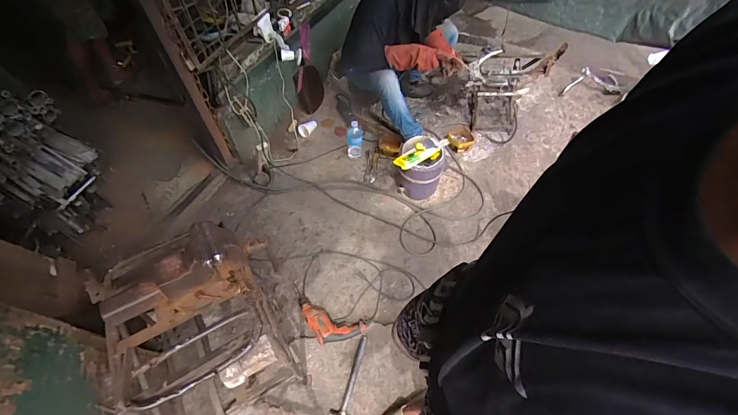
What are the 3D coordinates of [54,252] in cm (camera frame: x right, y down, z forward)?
(-133.7, 19.3, 156.2)

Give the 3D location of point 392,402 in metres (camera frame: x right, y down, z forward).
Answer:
(0.088, 0.725, 1.364)

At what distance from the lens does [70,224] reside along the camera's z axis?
1.534m

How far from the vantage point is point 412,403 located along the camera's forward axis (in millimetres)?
1306

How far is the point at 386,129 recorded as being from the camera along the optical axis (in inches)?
84.28

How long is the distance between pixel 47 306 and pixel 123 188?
0.786m

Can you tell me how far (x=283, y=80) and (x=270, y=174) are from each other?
1.654ft

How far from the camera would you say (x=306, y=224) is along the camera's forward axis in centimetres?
180.8

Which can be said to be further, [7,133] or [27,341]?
[7,133]

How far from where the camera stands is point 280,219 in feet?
5.967

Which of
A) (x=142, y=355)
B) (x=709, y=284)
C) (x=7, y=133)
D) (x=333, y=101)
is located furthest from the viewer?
(x=333, y=101)

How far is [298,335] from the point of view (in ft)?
5.021

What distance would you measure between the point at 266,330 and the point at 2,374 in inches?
22.37

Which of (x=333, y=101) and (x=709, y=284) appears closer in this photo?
(x=709, y=284)

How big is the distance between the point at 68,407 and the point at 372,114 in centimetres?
186.0

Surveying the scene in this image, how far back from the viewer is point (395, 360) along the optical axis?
144.5cm

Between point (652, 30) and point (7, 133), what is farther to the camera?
point (652, 30)

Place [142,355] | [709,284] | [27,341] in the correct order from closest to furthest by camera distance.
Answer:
[709,284], [27,341], [142,355]

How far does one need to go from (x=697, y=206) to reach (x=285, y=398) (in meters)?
1.467

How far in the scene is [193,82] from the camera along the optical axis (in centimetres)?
152.9

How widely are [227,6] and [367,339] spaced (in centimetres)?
155.5

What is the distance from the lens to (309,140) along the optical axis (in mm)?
2081

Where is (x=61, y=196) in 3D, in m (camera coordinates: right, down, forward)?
(-1.111, -0.040, 1.327)
